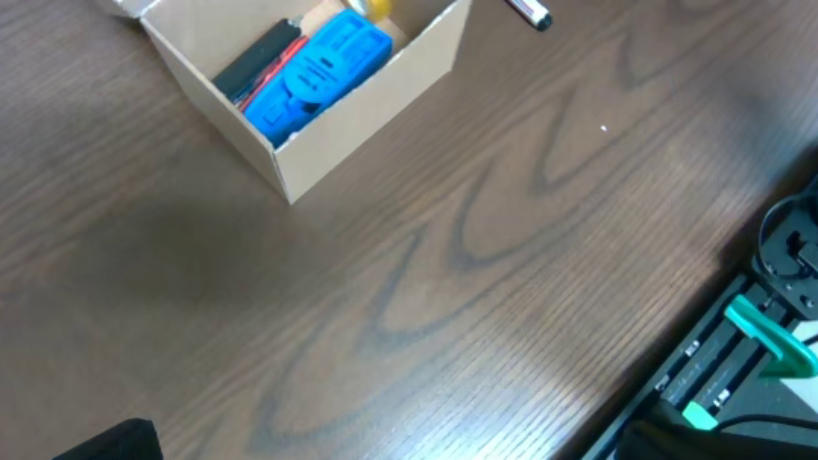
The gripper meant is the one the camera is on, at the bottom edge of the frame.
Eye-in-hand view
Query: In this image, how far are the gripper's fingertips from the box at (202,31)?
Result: Looks like 38.3 centimetres.
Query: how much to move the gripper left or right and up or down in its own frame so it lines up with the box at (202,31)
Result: Move 13.9 centimetres left and 7.4 centimetres up.
